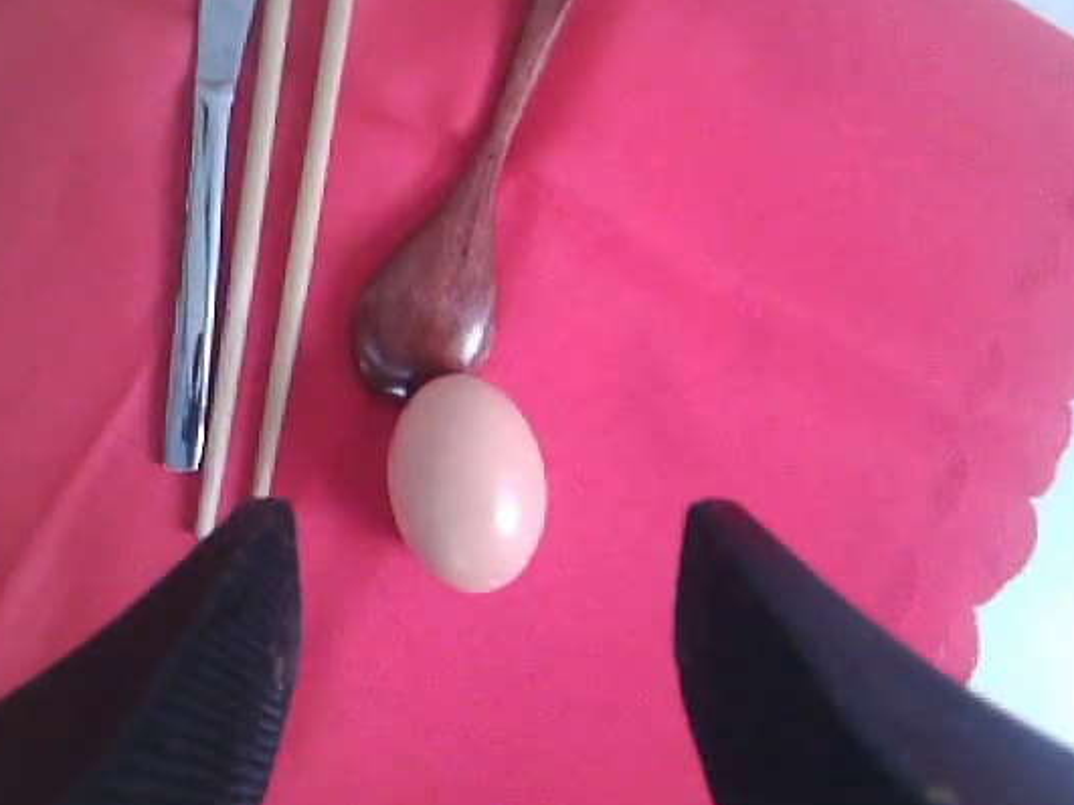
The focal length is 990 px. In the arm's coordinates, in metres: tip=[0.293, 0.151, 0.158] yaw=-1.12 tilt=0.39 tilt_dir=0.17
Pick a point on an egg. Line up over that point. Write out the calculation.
Egg: at (464, 460)
Spot straight below the gripper: (417, 433)
Error right in the image ≈ 0.012 m
Error up in the image ≈ -0.006 m
Image right, in the arm's axes = (cos(yaw), sin(yaw)) = (cos(-1.12), sin(-1.12)) = (0.436, -0.900)
Image up, in the arm's axes = (-sin(yaw), cos(yaw)) = (0.900, 0.436)
Move = error right * image right + error up * image up = 0.012 * (0.436, -0.900) + (-0.006) * (0.900, 0.436) = (0.000, -0.013) m
New position = tip + move = (0.293, 0.151) + (0.000, -0.013) = (0.293, 0.138) m
Distance to move = sqrt(0.000^2 + (-0.013)^2) = 0.013 m
Lined up to begin with (within 0.02 m)? 0.013 < 0.02, so yes
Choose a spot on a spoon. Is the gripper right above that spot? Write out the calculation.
Spoon: at (423, 322)
Spot straight below the gripper: (417, 433)
Error right in the image ≈ 0.003 m
Error up in the image ≈ 0.029 m
Image right, in the arm's axes = (cos(yaw), sin(yaw)) = (cos(-1.12), sin(-1.12)) = (0.436, -0.900)
Image up, in the arm's axes = (-sin(yaw), cos(yaw)) = (0.900, 0.436)
Move = error right * image right + error up * image up = 0.003 * (0.436, -0.900) + 0.029 * (0.900, 0.436) = (0.027, 0.010) m
New position = tip + move = (0.293, 0.151) + (0.027, 0.010) = (0.320, 0.161) m
Distance to move = sqrt(0.027^2 + 0.010^2) = 0.029 m
Lined up (within 0.02 m)? 0.029 >= 0.02, so no
